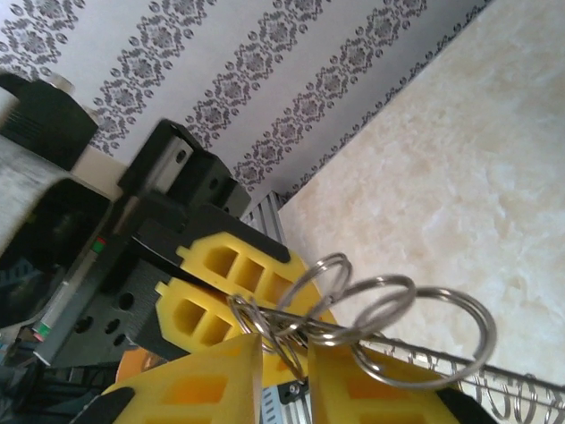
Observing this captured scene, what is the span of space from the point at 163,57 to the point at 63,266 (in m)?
0.532

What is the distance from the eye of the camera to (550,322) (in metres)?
0.312

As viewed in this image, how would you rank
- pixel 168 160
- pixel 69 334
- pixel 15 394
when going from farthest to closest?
pixel 15 394
pixel 168 160
pixel 69 334

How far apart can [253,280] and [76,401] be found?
3.181 meters

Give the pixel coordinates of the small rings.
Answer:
(391, 311)

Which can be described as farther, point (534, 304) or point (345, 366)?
point (534, 304)

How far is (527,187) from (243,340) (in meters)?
0.404

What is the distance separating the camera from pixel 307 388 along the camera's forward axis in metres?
0.472

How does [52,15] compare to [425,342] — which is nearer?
[425,342]

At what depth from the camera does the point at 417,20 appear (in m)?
0.590

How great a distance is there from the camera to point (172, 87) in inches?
23.02

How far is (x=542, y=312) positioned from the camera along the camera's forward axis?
0.320 m

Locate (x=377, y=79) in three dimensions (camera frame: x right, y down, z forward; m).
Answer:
(0.175, -0.244, 0.647)

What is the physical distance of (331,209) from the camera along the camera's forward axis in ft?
1.969

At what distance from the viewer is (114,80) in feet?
1.834

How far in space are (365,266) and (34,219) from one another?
456 millimetres

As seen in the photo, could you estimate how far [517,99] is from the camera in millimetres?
429

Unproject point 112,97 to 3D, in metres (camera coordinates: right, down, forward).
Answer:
(-0.279, -0.188, 0.575)
